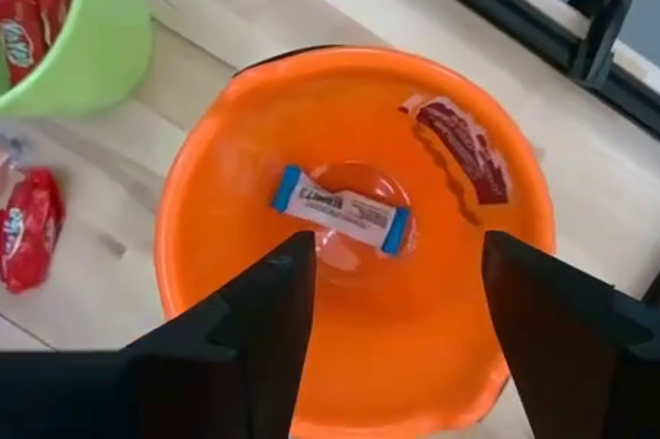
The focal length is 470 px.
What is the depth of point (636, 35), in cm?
117.6
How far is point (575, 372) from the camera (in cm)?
7.2
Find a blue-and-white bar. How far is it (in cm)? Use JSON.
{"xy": [339, 209], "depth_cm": 31.3}
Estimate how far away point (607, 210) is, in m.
0.337
